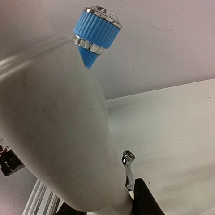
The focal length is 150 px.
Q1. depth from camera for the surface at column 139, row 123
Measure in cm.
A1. 52.4

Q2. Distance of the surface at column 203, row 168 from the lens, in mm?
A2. 300

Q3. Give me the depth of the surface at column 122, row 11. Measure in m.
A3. 0.550

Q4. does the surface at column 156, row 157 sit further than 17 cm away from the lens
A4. yes

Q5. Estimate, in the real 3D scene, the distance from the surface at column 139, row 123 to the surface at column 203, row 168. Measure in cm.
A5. 26.9

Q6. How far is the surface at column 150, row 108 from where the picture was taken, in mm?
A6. 581

